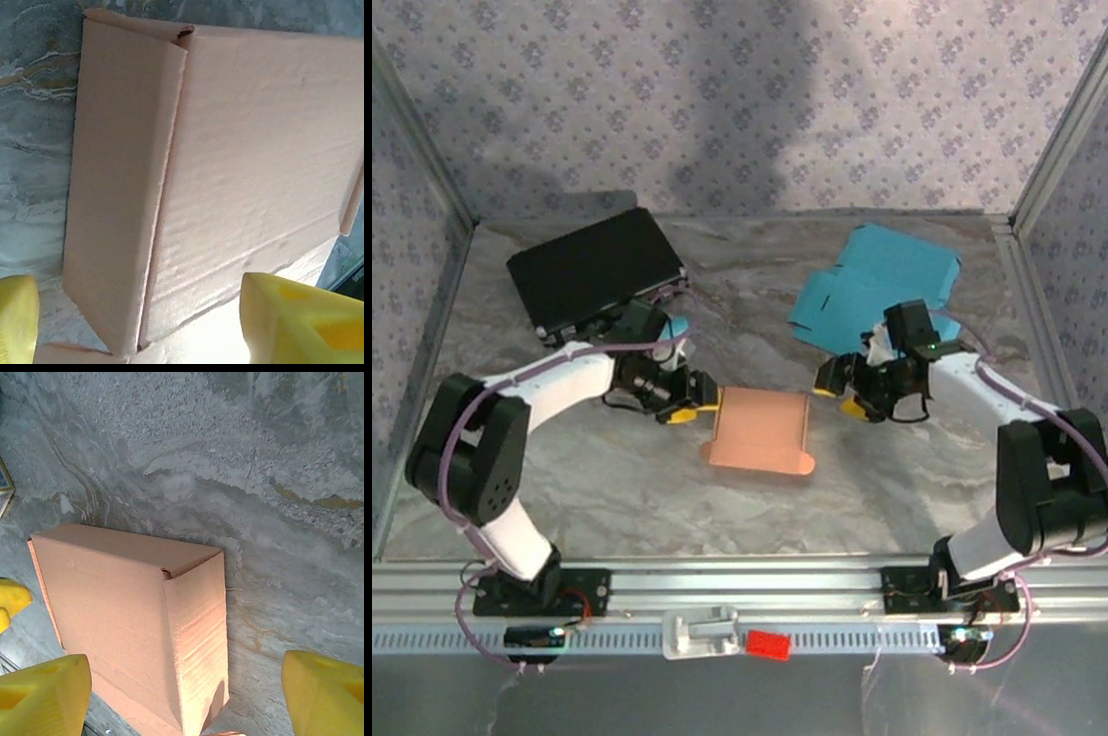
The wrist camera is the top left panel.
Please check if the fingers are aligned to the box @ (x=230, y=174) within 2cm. nope
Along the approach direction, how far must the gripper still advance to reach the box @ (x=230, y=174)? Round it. That'd be 4cm.
